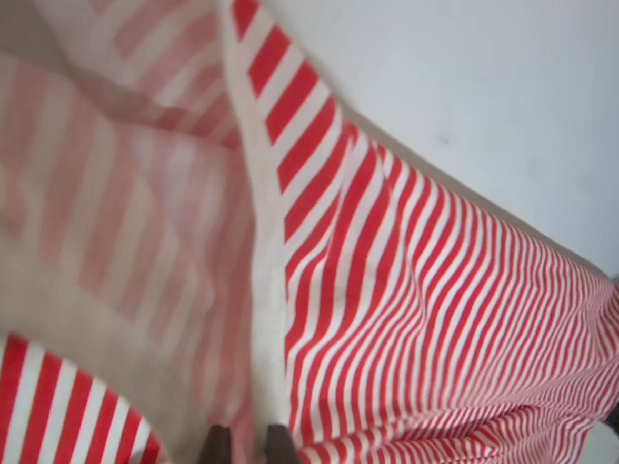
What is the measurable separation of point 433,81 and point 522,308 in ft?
0.478

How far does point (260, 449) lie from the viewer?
0.091 metres

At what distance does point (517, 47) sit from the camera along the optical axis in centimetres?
17.7

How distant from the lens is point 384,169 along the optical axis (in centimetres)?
13.9

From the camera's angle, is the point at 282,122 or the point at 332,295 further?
the point at 332,295

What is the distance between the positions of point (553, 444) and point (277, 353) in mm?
363

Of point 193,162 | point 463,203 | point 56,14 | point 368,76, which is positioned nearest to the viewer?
point 56,14

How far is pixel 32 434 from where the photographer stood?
0.290 feet

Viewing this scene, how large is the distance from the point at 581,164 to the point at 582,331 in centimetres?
12.1

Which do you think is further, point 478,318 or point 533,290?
point 533,290

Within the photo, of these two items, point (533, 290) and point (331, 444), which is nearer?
point (331, 444)

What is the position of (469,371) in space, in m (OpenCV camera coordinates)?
(0.090, 0.076, 0.221)

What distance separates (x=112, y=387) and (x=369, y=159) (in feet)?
0.366

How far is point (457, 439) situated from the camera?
25.4 centimetres

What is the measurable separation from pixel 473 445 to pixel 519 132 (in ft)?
0.637

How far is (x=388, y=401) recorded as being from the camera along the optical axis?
0.613 ft

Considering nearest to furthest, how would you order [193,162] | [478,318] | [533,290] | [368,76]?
1. [193,162]
2. [368,76]
3. [478,318]
4. [533,290]

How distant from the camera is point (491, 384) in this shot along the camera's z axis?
24.1 centimetres

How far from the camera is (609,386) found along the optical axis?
363mm

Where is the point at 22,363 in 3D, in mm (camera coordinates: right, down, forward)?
(-77, 33, 82)

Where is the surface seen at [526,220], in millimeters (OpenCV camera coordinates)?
(121, -6, 227)

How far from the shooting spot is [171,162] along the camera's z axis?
93 mm

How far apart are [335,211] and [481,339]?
138 mm
